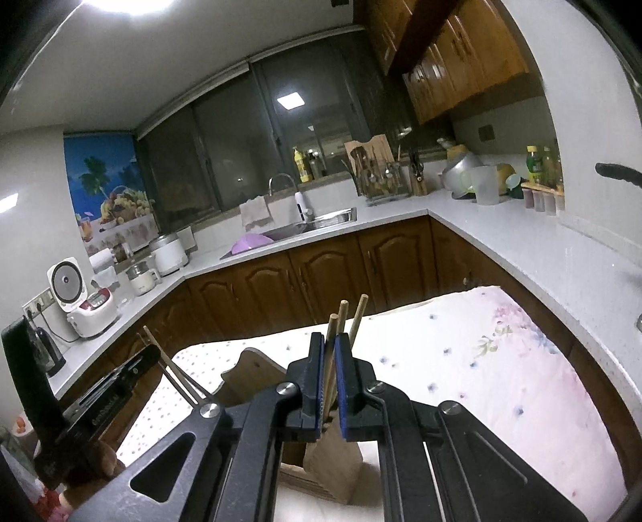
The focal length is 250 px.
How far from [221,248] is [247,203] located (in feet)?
1.292

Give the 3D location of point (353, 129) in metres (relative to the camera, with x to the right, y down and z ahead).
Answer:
(0.200, -1.044, 1.548)

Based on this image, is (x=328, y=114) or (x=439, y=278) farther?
(x=328, y=114)

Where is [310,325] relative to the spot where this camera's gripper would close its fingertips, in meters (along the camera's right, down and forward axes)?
(-0.089, 0.245, 1.251)

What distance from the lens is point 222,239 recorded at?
1.807 m

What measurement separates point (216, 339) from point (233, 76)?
2.020m

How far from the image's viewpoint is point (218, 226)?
5.824ft

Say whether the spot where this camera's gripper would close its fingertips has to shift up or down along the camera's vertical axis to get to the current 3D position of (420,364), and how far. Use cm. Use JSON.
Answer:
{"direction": "down", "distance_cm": 10.1}

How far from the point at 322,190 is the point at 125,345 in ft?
4.819

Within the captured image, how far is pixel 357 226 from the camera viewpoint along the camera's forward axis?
1.120 metres

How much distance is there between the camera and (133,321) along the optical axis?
35.62 inches

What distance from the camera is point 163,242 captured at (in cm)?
145.7

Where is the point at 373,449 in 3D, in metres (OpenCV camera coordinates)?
(0.059, 0.212, 0.244)

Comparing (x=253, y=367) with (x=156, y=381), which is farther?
(x=156, y=381)

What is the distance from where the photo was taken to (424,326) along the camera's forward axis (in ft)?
1.359

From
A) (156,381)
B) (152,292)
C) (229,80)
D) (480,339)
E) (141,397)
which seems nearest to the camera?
(480,339)

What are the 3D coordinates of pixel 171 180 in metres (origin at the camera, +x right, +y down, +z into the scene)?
(-1.409, -0.873, 1.822)

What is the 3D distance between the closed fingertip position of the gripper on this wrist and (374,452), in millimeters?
216

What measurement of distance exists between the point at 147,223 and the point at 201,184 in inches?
24.86

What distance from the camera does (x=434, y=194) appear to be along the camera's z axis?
132.5cm

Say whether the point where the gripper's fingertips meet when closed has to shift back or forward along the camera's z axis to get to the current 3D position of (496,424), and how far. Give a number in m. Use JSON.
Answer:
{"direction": "forward", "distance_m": 0.074}

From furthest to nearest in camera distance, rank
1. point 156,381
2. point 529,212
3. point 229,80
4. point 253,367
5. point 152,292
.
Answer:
point 229,80
point 152,292
point 156,381
point 529,212
point 253,367

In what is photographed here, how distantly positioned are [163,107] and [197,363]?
2319mm

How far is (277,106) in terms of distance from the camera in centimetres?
153.8

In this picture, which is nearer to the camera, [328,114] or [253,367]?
[253,367]

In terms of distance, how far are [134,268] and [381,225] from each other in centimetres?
146.1

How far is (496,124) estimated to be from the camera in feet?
2.947
